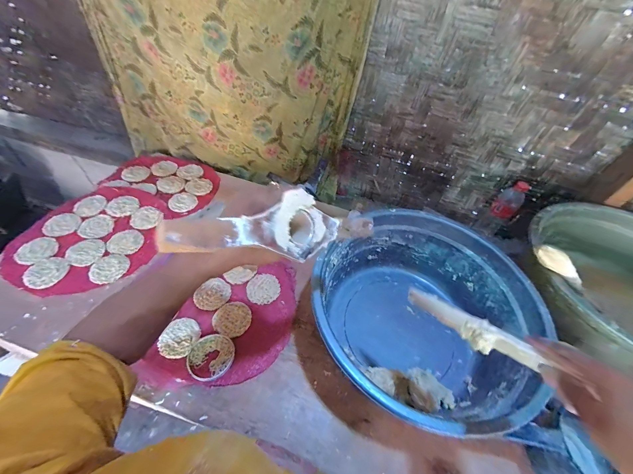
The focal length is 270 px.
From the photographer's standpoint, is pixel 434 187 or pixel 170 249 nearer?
pixel 170 249

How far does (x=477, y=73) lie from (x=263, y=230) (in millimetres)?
736

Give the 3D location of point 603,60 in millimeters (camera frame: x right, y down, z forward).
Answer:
(627, -386, 583)

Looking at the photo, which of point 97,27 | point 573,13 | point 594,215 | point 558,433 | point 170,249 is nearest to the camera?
point 170,249

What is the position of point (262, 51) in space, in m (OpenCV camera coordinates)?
(-0.139, -0.478, 0.689)

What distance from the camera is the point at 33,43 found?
100.4cm

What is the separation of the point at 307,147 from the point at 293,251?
67.5cm

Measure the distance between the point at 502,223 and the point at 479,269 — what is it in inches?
16.73

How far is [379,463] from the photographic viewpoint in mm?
456

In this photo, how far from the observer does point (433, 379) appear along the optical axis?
20.78 inches

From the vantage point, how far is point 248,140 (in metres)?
0.89

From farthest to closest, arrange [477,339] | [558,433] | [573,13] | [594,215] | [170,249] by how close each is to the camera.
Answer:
[594,215]
[573,13]
[558,433]
[477,339]
[170,249]

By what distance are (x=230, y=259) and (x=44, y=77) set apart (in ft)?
5.00

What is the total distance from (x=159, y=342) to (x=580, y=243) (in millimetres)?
1083

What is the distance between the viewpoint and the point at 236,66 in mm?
731

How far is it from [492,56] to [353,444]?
2.922ft

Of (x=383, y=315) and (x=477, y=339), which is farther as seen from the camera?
(x=383, y=315)

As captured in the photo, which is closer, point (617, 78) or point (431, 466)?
point (431, 466)

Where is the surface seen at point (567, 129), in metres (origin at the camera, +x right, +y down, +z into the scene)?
(0.656, -0.280, 0.697)

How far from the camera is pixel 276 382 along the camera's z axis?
20.54 inches

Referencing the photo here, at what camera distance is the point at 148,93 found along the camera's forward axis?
86.1 cm

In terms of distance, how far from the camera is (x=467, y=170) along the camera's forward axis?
2.860 feet

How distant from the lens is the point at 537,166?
0.79 m
